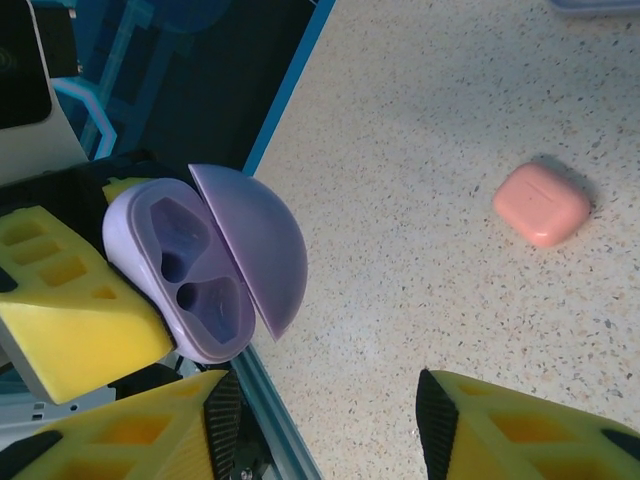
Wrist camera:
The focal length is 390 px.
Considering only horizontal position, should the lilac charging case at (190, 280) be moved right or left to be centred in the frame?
Right
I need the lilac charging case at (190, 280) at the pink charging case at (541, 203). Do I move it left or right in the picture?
Right
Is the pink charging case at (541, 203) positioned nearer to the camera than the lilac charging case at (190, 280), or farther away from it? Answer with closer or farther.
Farther
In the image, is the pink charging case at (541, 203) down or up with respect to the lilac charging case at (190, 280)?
Up
